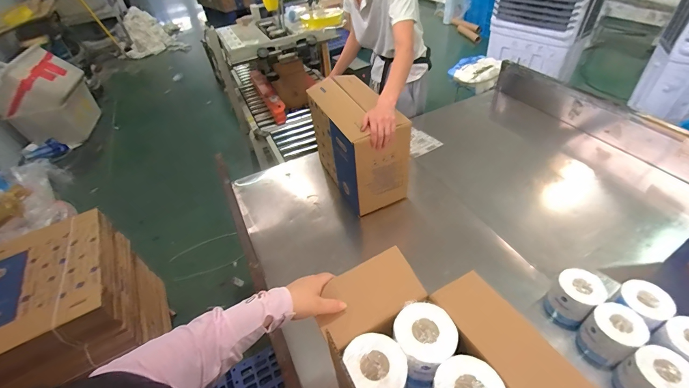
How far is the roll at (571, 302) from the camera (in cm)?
84.7
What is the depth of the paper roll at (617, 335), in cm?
77.2
